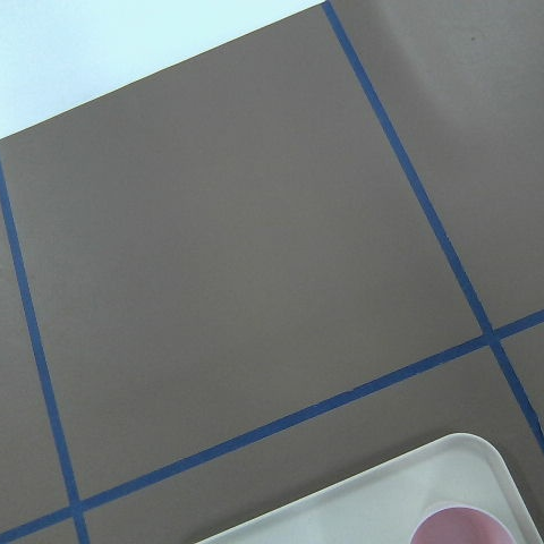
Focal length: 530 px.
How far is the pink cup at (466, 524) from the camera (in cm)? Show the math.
True span ≈ 6.5 cm
Endpoints: (419, 524), (502, 524)
Apparent span = 502 - 419 = 83 px
Depth = focal length × true span / apparent span = 530 × 6.5 / 83 = 41.5 cm
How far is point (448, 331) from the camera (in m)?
0.470
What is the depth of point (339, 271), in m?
0.497
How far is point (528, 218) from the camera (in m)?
0.487
